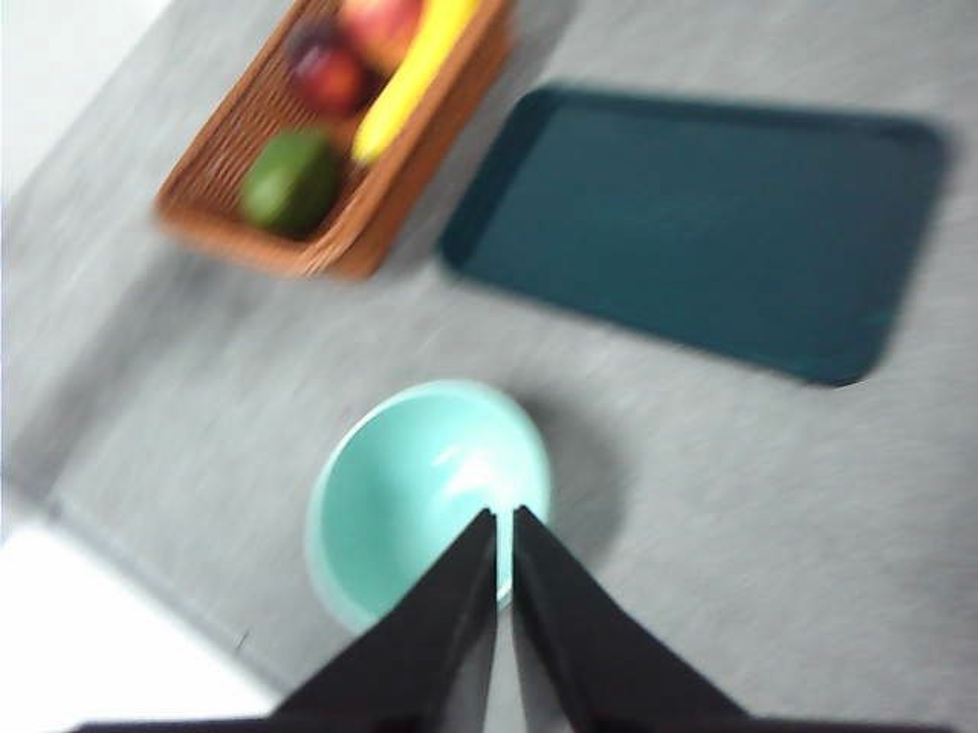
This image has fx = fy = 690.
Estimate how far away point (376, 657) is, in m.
0.076
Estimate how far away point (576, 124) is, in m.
0.461
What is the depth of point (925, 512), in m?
0.292
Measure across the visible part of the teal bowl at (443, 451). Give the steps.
Physical span ≈ 12.0 cm
Edges: (308, 524), (549, 475)
Span in the image = √((549 − 308)² + (524 − 475)²) = 246 px
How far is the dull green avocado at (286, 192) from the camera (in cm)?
48.1
